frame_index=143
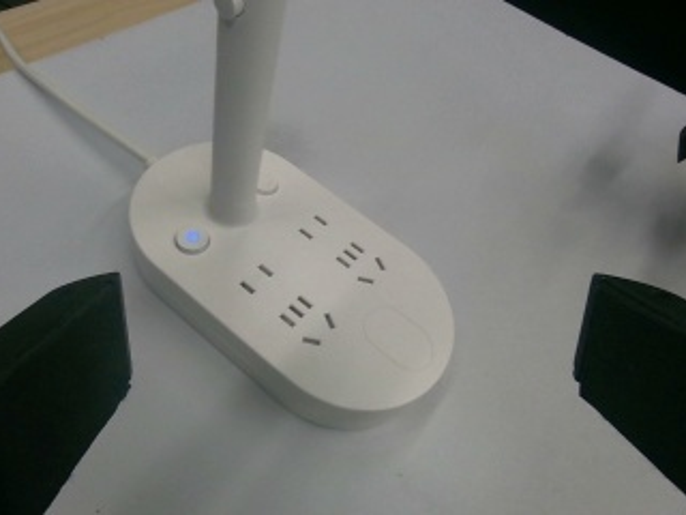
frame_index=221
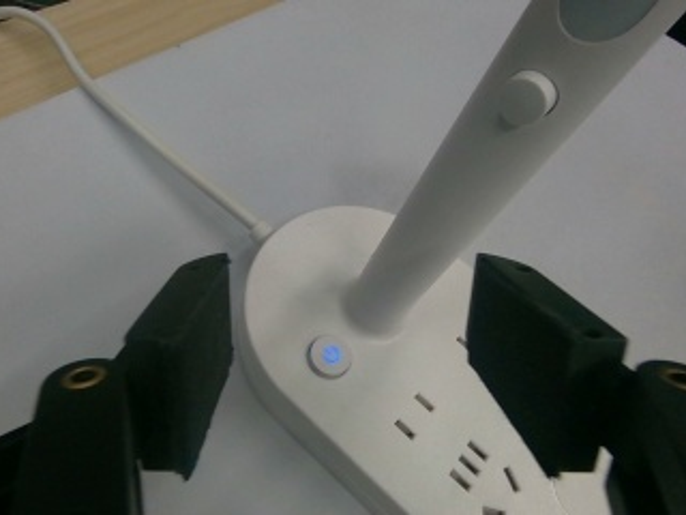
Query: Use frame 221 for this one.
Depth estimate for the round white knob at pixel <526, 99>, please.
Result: 8.7 cm
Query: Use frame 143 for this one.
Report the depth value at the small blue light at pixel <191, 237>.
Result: 21.4 cm
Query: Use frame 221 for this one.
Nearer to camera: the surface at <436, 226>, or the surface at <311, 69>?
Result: The surface at <436, 226>
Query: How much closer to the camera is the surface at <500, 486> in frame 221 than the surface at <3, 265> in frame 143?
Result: 5.3 cm
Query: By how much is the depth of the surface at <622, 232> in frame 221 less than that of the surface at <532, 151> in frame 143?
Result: 8.5 cm
